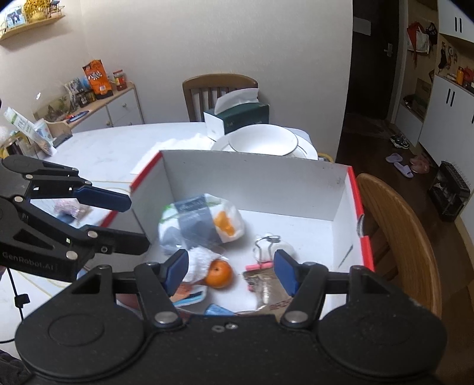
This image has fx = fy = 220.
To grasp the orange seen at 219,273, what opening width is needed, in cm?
Somewhere near 3.2 centimeters.
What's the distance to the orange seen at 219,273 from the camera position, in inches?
Looks like 9.9 inches.
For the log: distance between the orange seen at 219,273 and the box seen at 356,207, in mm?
Just about 174 millimeters.
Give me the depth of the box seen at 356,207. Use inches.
Approximately 8.3 inches.
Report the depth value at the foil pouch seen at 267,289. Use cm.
Roughly 21.3 centimeters from the viewpoint.
